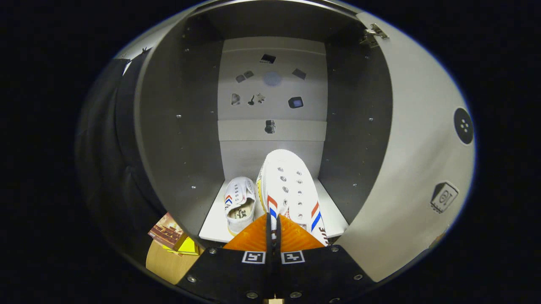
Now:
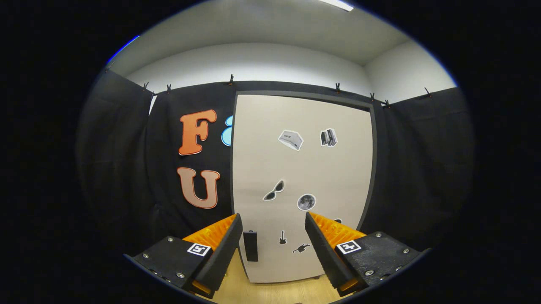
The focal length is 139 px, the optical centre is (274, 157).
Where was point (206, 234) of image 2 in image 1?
moved
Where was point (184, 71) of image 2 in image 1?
out of view
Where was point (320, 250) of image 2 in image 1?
on the gripper
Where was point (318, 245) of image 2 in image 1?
on the gripper
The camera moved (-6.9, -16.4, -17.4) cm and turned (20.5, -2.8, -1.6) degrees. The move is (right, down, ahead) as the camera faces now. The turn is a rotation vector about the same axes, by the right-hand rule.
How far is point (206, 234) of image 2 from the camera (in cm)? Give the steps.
In image 1: it moved, so can't triangulate
Estimated depth ≈ 8.9 cm
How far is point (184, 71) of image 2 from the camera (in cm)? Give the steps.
In image 1: out of view, so can't triangulate
Estimated depth ≈ 88.1 cm
